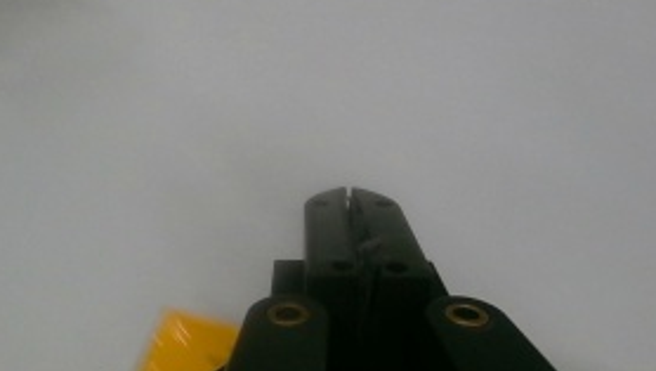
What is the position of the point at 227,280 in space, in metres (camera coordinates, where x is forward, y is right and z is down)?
(0.182, -0.036, 0.034)

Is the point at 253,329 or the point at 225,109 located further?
the point at 225,109

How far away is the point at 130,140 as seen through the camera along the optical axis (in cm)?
21.1

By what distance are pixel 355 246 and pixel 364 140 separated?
0.435 ft

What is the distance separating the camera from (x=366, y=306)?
7.9 centimetres

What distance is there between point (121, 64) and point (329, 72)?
0.10 m

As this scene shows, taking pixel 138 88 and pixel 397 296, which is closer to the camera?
pixel 397 296

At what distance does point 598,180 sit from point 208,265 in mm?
160

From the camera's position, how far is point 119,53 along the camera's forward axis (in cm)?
23.8

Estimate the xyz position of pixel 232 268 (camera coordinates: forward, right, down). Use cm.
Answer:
(18.4, -3.5, 3.0)

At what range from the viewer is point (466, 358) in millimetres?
63

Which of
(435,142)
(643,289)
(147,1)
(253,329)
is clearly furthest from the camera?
(147,1)

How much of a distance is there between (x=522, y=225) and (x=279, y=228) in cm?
9.4

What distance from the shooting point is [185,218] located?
0.19 m

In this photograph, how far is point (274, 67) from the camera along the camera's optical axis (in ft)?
0.78

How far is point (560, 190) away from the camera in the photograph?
0.21m

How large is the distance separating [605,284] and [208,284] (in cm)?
14.4

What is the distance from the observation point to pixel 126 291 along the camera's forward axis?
0.579ft

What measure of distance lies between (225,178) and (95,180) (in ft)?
0.17

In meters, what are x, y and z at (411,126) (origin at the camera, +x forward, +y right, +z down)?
(0.225, 0.036, -0.025)

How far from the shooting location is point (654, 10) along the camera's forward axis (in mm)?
275

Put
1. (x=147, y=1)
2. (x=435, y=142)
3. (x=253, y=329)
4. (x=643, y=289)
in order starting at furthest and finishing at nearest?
(x=147, y=1), (x=435, y=142), (x=643, y=289), (x=253, y=329)
